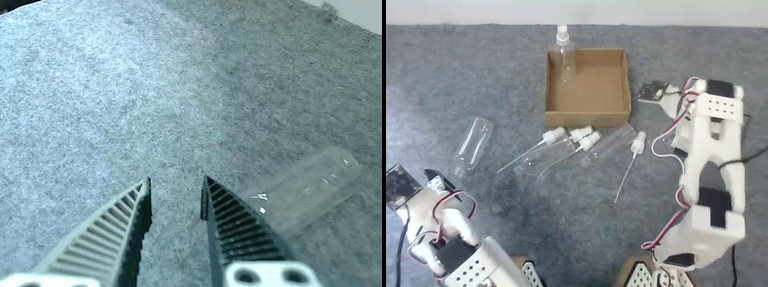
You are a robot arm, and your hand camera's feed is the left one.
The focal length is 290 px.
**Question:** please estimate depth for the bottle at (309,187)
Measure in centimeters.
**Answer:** ~24.7 cm.

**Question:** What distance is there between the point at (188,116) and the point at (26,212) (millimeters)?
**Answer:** ~157 mm.

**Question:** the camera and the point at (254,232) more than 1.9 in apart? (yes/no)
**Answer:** Yes.

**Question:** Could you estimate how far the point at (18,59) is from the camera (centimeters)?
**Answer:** ~32.0 cm.

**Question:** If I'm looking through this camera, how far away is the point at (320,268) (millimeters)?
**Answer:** ~209 mm.

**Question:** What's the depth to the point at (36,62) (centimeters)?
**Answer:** ~31.8 cm.

